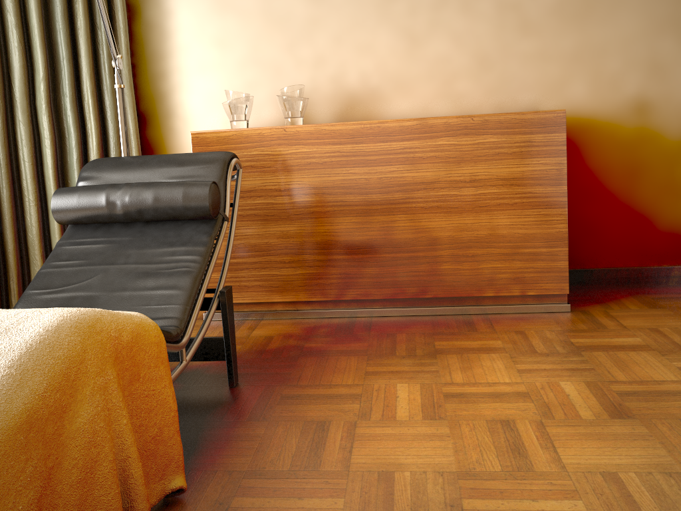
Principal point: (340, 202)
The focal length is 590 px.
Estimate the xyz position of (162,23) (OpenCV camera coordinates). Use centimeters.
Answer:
(-94, -95, 311)

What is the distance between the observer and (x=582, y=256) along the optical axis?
9.89ft

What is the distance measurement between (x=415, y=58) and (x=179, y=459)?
2234mm

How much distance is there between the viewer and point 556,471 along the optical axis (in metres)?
1.39

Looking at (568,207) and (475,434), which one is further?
(568,207)

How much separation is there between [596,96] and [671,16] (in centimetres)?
51

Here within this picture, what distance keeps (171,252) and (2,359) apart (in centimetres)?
96

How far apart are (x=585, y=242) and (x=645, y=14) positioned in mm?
1155

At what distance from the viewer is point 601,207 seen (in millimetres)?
2981

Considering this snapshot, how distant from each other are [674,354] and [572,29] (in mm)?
1623

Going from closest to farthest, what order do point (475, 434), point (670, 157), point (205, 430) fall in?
point (475, 434) → point (205, 430) → point (670, 157)

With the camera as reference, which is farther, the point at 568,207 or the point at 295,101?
the point at 568,207

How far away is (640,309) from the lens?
2.60 meters

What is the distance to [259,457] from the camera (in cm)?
153

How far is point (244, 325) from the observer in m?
2.70

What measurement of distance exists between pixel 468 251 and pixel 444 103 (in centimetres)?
82

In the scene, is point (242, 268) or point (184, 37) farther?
point (184, 37)

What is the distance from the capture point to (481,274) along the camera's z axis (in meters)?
2.64

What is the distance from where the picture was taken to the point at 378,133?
8.59 feet

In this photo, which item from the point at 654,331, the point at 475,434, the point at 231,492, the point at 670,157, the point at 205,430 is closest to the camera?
the point at 231,492

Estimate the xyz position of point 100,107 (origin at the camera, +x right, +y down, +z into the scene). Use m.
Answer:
(-1.19, -0.47, 2.91)

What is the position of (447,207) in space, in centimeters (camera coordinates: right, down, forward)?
(48, 2, 262)

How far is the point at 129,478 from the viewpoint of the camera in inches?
45.3
